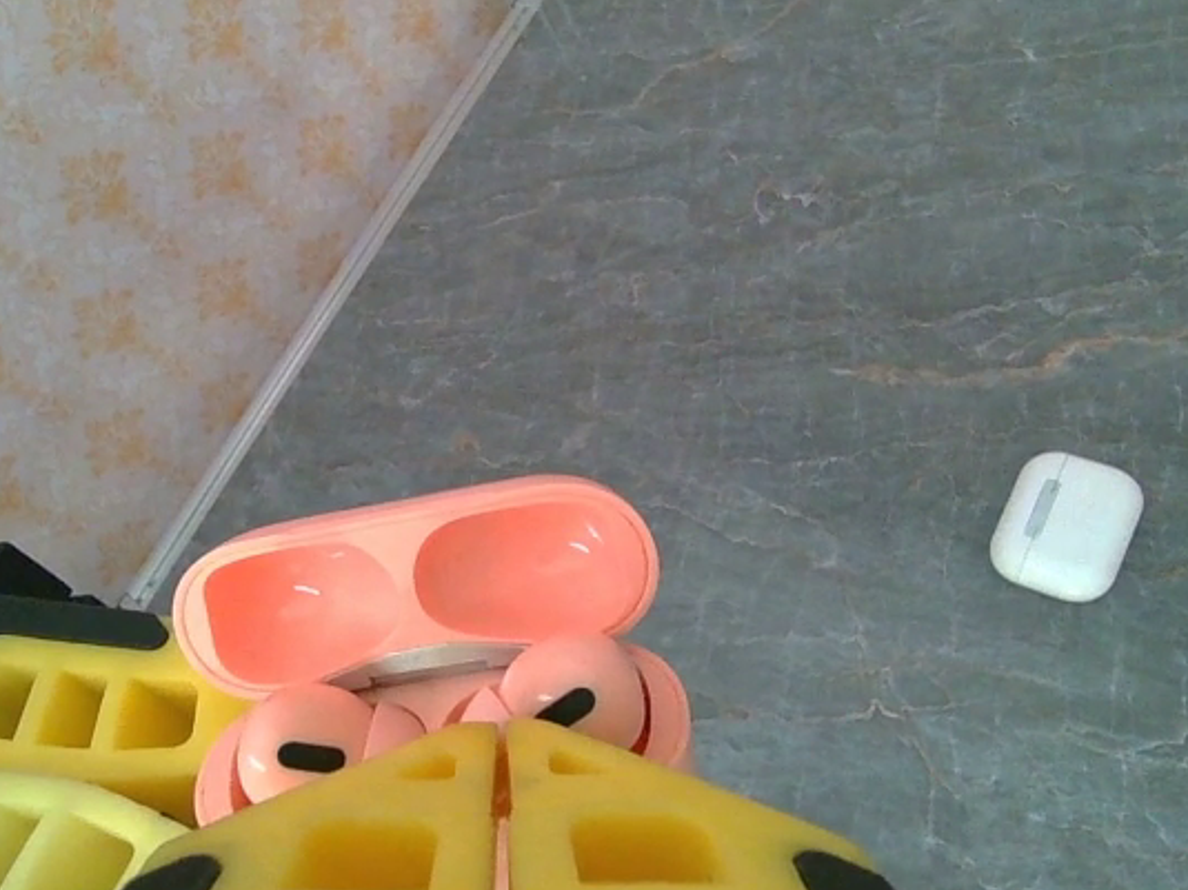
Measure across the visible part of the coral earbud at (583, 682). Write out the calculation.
Physical size: about 1.5 cm
Endpoints: (514, 662), (644, 700)
Size in pixels = sqrt((644 - 514)^2 + (700 - 662)^2) = 135 px
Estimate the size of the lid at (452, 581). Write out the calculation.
Physical size: about 6.1 cm
Endpoints: (177, 632), (653, 545)
Size in pixels = sqrt((653 - 177)^2 + (632 - 545)^2) = 484 px
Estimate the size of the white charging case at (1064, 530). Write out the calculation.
Physical size: about 5.8 cm
Endpoints: (1041, 591), (1092, 460)
Size in pixels = sqrt((1092 - 1041)^2 + (591 - 460)^2) = 141 px
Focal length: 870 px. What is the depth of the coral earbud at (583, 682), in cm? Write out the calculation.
Distance = focal length * physical size / size in pixels = 870 * 1.5 / 135 = 9.7 cm
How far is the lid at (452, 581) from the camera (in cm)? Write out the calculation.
Distance = focal length * physical size / size in pixels = 870 * 6.1 / 484 = 11.0 cm
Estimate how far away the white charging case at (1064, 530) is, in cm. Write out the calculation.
Distance = focal length * physical size / size in pixels = 870 * 5.8 / 141 = 35.8 cm
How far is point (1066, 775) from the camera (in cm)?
32.8
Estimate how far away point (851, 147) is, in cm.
50.0
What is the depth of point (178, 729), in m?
0.13
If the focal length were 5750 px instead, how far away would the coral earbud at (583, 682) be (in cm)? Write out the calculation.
Distance = focal length * physical size / size in pixels = 5750 * 1.5 / 135 = 63.9 cm
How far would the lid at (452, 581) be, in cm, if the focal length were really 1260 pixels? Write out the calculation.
Distance = focal length * physical size / size in pixels = 1260 * 6.1 / 484 = 15.9 cm
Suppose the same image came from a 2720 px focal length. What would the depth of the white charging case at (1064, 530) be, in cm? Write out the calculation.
Distance = focal length * physical size / size in pixels = 2720 * 5.8 / 141 = 111.9 cm
